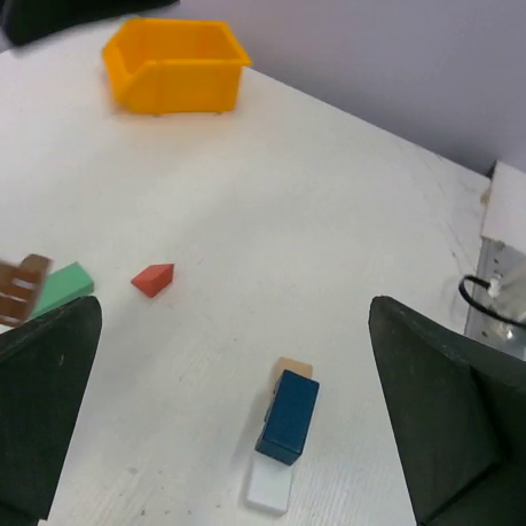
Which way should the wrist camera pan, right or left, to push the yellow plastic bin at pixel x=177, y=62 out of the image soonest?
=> Right
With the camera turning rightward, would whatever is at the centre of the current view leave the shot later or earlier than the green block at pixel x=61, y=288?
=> Later
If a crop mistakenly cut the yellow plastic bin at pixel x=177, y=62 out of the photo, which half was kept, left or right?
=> Right
